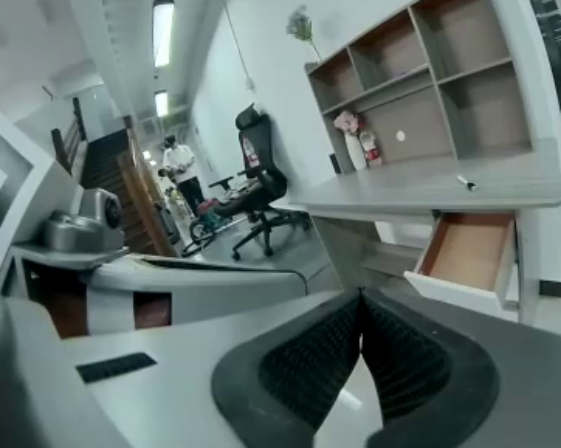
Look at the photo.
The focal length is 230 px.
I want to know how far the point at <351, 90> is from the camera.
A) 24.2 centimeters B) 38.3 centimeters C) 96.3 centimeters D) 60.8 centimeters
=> C
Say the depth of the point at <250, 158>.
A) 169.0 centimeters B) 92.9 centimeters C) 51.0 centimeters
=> A
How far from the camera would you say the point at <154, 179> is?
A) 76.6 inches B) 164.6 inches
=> B
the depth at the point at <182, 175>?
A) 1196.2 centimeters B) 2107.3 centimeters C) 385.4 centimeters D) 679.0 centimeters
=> C
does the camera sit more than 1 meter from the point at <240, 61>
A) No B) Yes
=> B
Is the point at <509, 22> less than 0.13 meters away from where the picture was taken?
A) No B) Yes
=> A
